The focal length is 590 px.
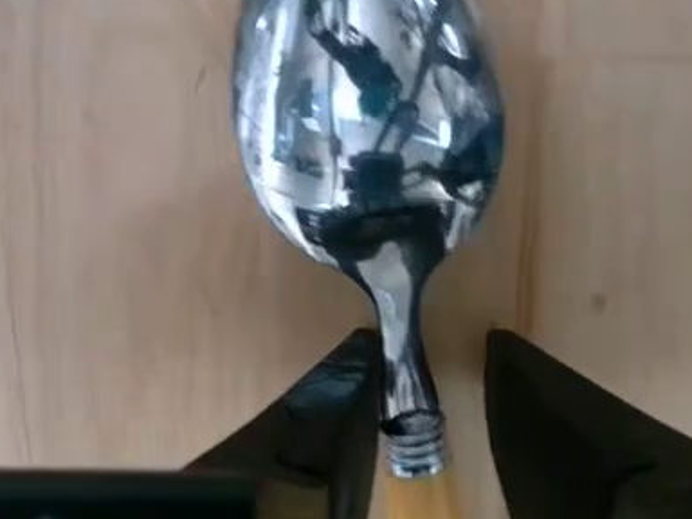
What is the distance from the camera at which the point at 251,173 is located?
0.08 metres

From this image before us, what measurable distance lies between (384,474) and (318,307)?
1.14 inches

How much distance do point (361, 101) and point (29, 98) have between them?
1.68 inches

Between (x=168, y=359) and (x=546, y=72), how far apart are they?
0.07m

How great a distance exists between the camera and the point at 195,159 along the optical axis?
80 millimetres

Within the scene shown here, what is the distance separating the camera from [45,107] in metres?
0.08

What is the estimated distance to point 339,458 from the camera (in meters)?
0.06

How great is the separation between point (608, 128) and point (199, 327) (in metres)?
0.06

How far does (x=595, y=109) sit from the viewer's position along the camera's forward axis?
0.07 metres

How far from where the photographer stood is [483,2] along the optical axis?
7.4cm

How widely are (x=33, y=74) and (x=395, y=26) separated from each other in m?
0.05

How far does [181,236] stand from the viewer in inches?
3.25

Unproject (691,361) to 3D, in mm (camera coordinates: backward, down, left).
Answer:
(-81, 15, -50)

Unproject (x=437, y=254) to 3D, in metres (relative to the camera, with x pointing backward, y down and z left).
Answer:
(-0.081, -0.001, -0.013)

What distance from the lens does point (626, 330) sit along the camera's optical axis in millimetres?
80

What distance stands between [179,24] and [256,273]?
0.03 metres

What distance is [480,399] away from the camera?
0.09 m

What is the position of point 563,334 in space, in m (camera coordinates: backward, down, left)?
(-0.082, 0.011, -0.031)
